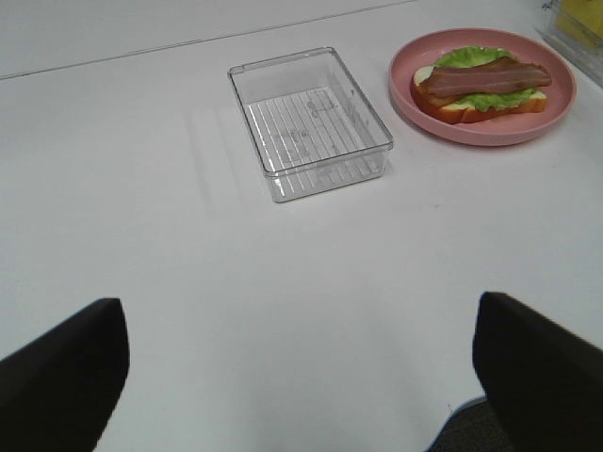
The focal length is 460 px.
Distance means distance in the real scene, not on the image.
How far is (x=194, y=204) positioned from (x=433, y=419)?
0.960 ft

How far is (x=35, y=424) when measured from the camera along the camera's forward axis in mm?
81

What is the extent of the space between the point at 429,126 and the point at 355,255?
0.611 feet

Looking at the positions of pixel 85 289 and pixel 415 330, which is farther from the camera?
pixel 85 289

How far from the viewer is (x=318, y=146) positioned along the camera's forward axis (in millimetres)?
528

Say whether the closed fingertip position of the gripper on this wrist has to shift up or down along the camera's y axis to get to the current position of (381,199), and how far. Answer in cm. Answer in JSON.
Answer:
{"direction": "up", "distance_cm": 3.8}

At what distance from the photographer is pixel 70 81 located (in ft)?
2.070

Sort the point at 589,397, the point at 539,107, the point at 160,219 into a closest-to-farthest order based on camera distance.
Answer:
the point at 589,397 → the point at 160,219 → the point at 539,107

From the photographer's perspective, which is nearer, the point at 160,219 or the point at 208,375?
the point at 208,375

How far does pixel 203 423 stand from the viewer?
1.110 ft

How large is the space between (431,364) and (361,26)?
1.672 ft

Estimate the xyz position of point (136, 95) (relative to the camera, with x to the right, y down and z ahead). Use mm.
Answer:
(-211, -142, 604)

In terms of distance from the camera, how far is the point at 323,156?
51.7 centimetres

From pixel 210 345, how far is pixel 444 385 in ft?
0.601

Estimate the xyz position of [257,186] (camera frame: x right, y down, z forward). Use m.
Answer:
(-0.045, -0.019, 0.491)

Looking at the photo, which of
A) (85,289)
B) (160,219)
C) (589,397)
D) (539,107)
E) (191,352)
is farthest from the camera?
(539,107)

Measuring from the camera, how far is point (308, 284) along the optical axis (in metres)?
0.410

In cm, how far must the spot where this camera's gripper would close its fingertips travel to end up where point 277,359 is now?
26.3

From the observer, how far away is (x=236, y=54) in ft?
2.160

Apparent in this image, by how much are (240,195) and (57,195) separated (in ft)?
0.635

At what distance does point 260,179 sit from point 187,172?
0.081m

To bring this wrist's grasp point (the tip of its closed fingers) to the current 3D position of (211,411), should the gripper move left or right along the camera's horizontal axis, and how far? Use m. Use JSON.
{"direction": "left", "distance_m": 0.065}

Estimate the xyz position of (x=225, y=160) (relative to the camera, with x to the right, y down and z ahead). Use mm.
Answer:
(-83, -50, 519)

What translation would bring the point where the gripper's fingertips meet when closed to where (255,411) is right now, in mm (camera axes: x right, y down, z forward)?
(-32, 119, 221)

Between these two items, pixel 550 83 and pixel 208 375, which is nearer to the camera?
pixel 208 375

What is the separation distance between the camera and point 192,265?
16.91 inches

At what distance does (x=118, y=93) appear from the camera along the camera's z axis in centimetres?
60.9
